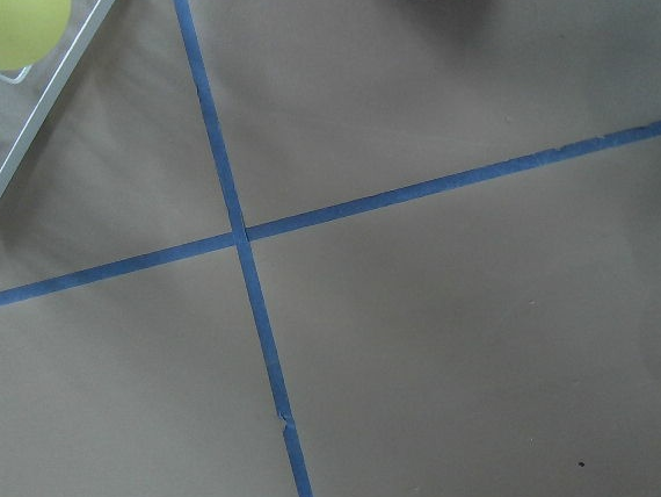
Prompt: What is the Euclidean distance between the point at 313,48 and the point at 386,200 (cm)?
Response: ~11.8 centimeters

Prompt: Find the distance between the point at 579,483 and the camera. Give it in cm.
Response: ~37.3 centimeters

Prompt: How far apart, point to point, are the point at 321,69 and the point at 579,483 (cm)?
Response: ~34.0 centimeters

